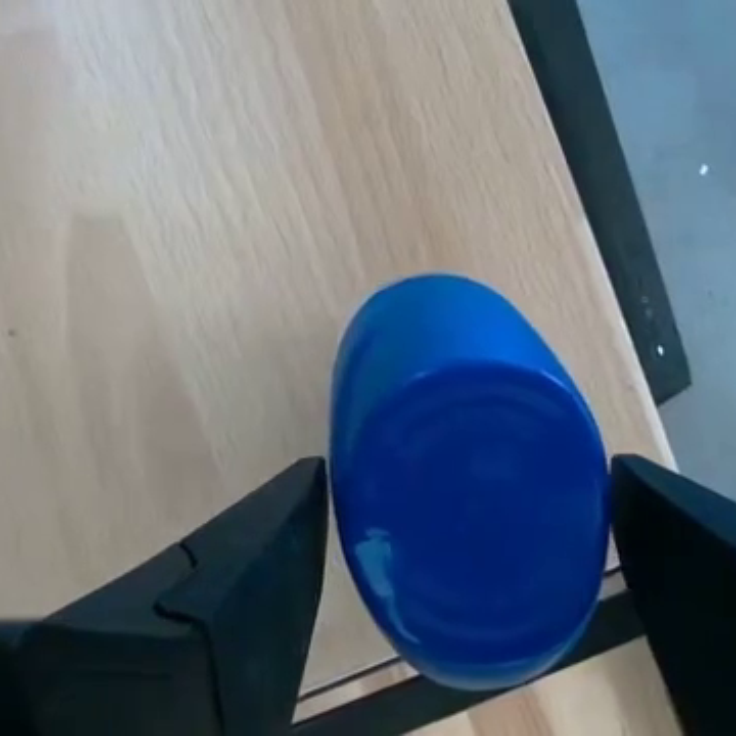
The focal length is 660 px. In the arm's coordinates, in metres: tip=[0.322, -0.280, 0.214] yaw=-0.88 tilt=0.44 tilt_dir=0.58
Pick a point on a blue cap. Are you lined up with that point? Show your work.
Blue cap: at (469, 458)
Where the gripper would land: (477, 481)
Offset right in the picture ≈ -0.005 m
Offset up in the picture ≈ 0.005 m
Picture right, in the arm's axes = (cos(yaw), sin(yaw)) = (cos(-0.88), sin(-0.88)) = (0.637, -0.771)
Picture up, in the arm's axes = (-sin(yaw), cos(yaw)) = (0.771, 0.637)
Move = offset right × picture right + offset up × picture up = -0.005 × (0.637, -0.771) + 0.005 × (0.771, 0.637) = (0.001, 0.007) m
Target = tip + move = (0.322, -0.280) + (0.001, 0.007) = (0.323, -0.273) m
Distance to move = √(0.001² + 0.007²) = 0.007 m
Lined up (within 0.02 m)? 0.007 < 0.02, so yes
